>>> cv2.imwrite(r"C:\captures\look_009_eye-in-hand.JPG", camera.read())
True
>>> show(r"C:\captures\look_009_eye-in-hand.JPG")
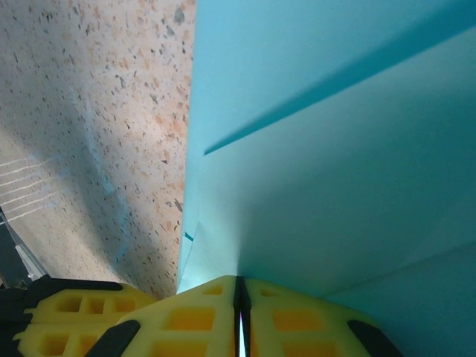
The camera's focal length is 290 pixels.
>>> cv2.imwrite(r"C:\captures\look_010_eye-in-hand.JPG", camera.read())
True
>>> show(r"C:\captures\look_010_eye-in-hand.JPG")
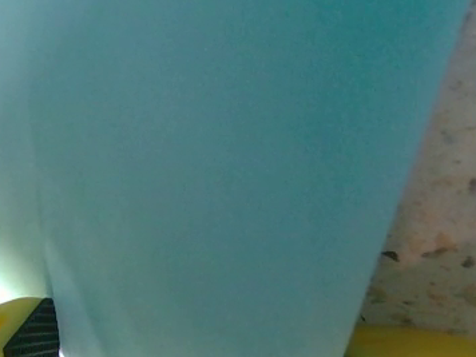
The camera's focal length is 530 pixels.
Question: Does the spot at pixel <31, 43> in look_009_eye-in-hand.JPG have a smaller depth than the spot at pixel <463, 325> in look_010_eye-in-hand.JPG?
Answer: no

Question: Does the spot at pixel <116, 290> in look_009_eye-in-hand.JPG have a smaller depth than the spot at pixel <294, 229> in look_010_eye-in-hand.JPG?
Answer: no

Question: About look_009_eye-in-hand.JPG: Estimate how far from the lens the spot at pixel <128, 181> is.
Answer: 121 millimetres

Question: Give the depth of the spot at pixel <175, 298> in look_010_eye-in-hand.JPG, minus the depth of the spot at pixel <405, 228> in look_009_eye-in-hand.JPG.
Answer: 35 millimetres

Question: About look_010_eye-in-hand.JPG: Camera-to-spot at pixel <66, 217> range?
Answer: 84 millimetres

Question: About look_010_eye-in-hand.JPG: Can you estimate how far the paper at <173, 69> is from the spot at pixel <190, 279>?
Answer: 35 millimetres

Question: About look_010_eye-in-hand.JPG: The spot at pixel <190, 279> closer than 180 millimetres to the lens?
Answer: yes

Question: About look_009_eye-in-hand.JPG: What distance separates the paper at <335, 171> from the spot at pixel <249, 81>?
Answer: 26 millimetres

